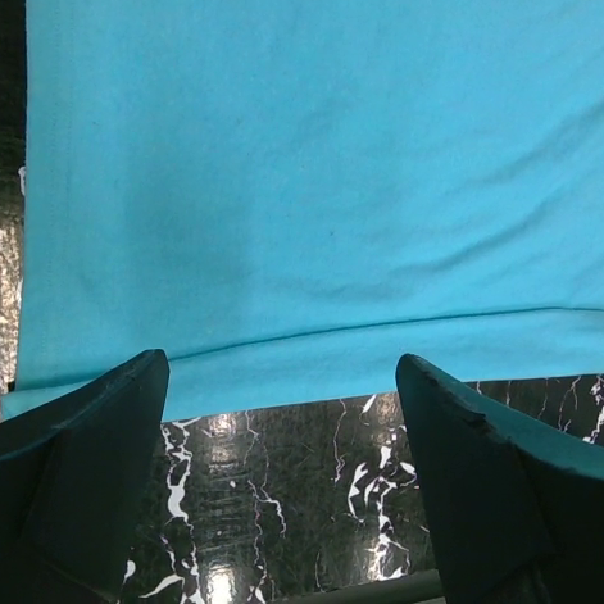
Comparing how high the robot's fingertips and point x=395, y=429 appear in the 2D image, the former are higher.
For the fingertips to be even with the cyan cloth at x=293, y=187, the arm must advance 125 millimetres.
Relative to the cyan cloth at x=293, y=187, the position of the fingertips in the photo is lower.
